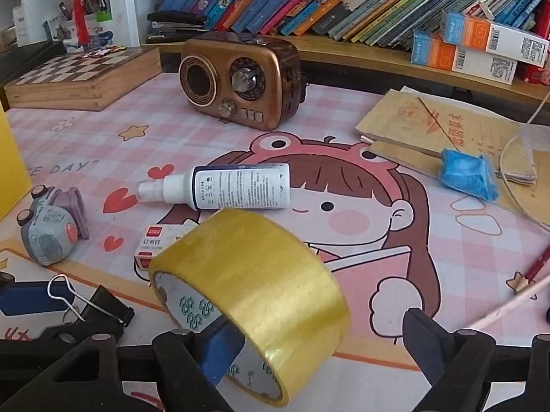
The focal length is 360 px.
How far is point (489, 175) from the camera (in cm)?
28.4
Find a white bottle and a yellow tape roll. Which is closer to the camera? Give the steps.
White bottle: pixel (242, 185), depth ~ 24.9 cm
Yellow tape roll: pixel (239, 266), depth ~ 12.9 cm
Compare the depths: 12.9 < 24.9
Answer: yellow tape roll
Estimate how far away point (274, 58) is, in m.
0.301
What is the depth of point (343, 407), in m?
0.167
